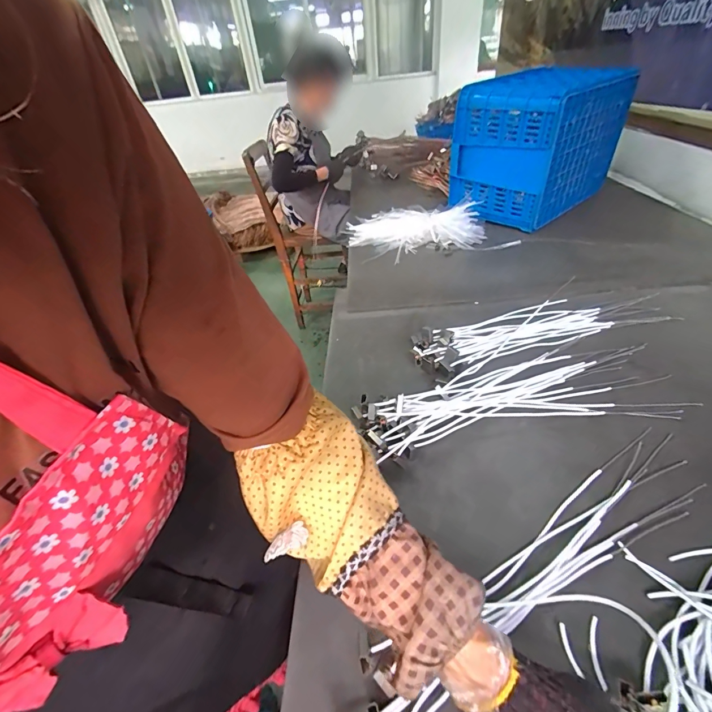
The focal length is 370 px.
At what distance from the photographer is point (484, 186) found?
131.9 cm

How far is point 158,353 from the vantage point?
19.1cm

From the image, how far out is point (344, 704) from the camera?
1.339 feet

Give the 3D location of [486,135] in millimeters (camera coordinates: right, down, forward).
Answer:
(440, -744, 1252)

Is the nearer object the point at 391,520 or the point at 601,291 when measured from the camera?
the point at 391,520

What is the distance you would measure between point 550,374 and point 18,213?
0.795m

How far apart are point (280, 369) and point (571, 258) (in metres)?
1.171

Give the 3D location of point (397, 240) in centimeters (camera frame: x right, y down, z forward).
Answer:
(14.3, -40.2, 129.6)

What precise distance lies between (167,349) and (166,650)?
1.084 feet

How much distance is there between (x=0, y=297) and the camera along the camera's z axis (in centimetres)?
12.4

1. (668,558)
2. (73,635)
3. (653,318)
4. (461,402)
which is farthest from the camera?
(653,318)

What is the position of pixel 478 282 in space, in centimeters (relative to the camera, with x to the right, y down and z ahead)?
(35.9, -21.5, 108.7)

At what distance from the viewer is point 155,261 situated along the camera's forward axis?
16.7 centimetres

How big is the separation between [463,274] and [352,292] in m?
0.349

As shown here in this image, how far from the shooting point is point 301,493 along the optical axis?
0.980 feet

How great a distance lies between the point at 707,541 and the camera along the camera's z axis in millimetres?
500

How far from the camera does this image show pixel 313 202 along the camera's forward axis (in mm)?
1782

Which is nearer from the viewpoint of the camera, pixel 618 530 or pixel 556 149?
pixel 618 530

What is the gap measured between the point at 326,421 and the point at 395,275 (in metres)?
0.933

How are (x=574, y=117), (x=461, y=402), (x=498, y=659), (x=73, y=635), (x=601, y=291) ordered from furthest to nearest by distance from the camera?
1. (x=574, y=117)
2. (x=601, y=291)
3. (x=461, y=402)
4. (x=498, y=659)
5. (x=73, y=635)

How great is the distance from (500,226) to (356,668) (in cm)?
138.3

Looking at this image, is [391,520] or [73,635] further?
[391,520]

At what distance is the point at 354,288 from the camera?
1.109m
